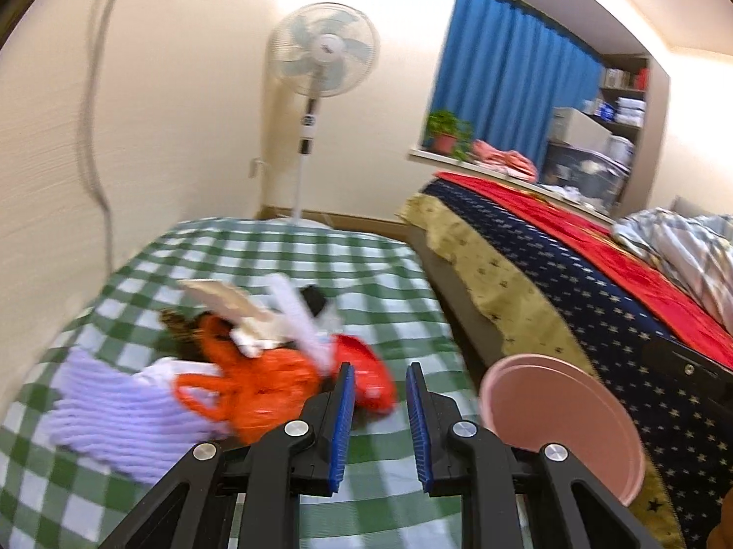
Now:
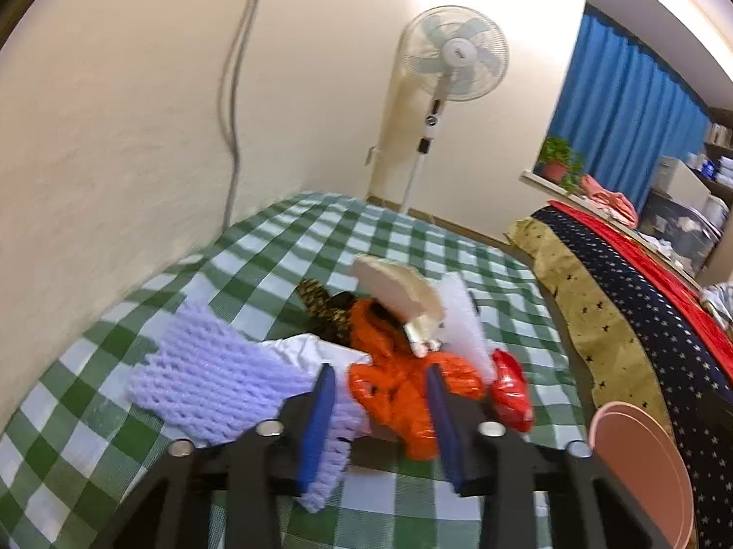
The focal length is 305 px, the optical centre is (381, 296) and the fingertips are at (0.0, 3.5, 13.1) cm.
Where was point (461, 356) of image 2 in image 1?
[295, 349]
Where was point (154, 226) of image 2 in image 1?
[47, 292]
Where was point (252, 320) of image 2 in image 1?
[133, 355]
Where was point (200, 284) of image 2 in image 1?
[90, 333]
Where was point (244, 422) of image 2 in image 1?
[128, 440]
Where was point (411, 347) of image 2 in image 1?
[240, 350]
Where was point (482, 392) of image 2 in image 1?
[317, 378]
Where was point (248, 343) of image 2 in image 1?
[124, 375]
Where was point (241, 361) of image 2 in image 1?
[119, 390]
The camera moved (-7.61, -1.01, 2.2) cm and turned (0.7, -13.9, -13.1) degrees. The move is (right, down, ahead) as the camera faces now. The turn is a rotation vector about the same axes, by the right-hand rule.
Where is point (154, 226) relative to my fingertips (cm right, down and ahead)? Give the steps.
Match in image 1: (47, 292)
Lens distortion: too large to triangulate
Estimated depth ~ 23.0 cm
Right of the camera ~ -22.2 cm
Down from the camera ~ -6.8 cm
Offset = (right, down, depth) - fingertips = (-22.2, -6.8, 23.0) - (0.0, 3.5, 13.1) = (-22.2, -10.3, 9.9) cm
Between the fingers? no
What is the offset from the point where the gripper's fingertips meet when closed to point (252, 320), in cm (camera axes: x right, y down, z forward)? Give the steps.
Match in image 1: (133, 355)
Lens distortion: too large to triangulate
Estimated depth ~ 24.9 cm
Right of the camera ~ -11.3 cm
Down from the camera ~ 2.2 cm
Offset = (right, down, depth) - fingertips = (-11.3, 2.2, 24.9) - (0.0, 3.5, 13.1) = (-11.3, -1.3, 11.8) cm
Between the fingers? no
